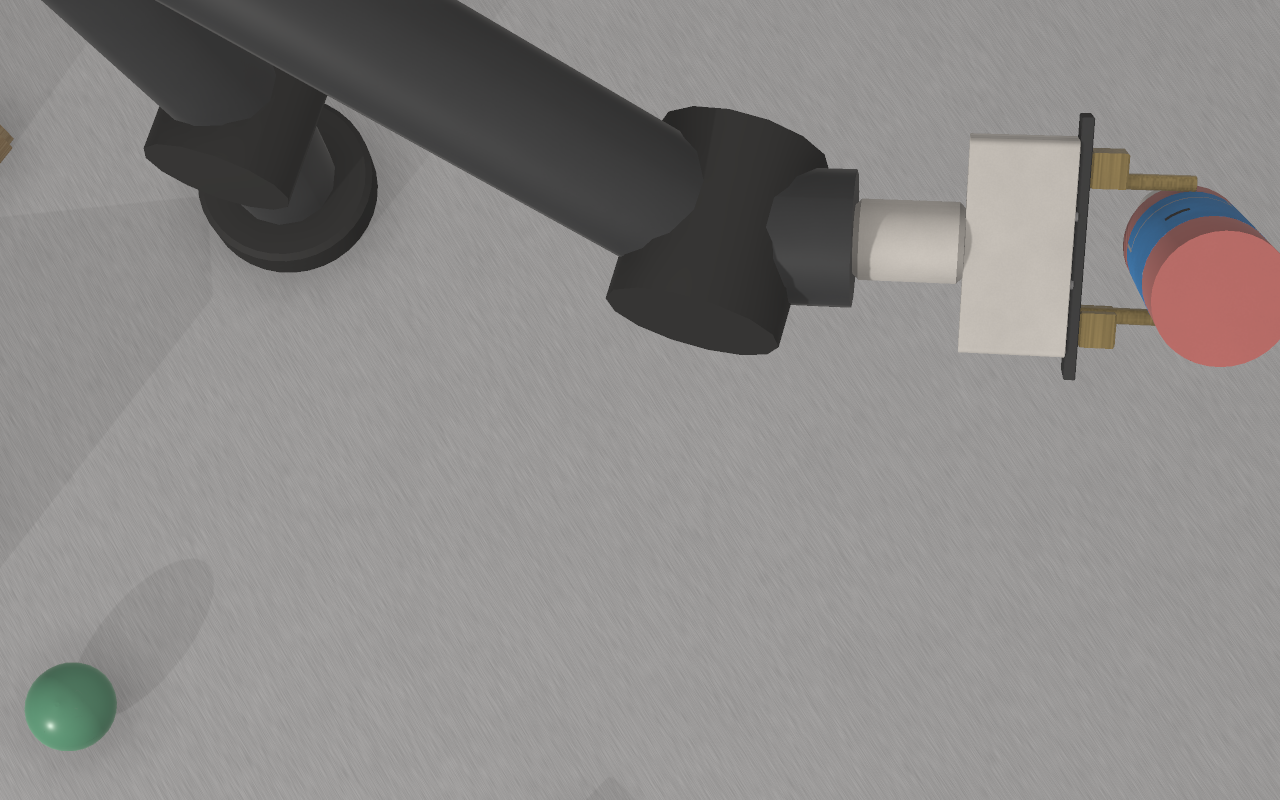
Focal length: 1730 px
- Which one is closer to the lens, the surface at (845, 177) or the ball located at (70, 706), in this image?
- the surface at (845, 177)
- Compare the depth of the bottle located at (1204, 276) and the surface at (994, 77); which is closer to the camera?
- the bottle located at (1204, 276)
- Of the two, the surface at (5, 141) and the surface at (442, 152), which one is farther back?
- the surface at (5, 141)
